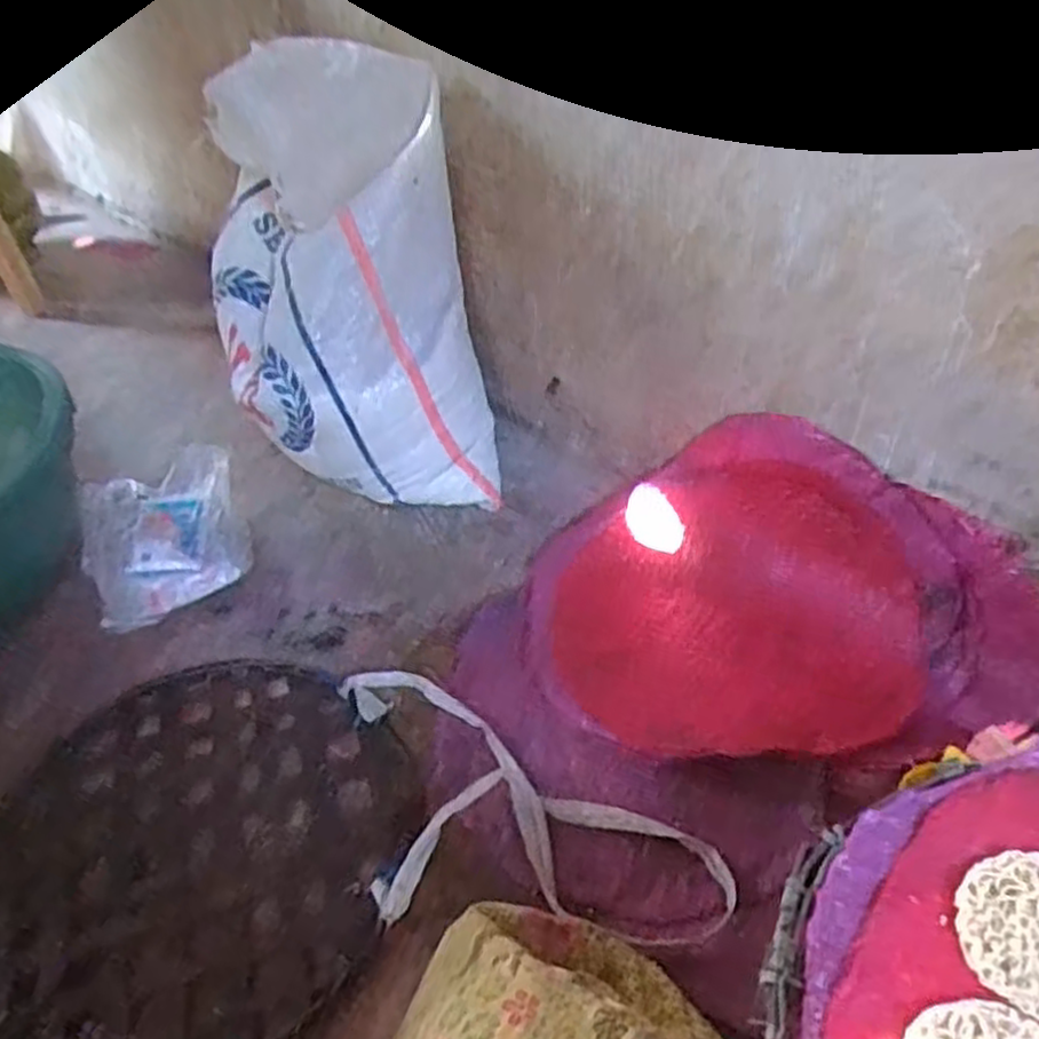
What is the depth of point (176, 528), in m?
0.878
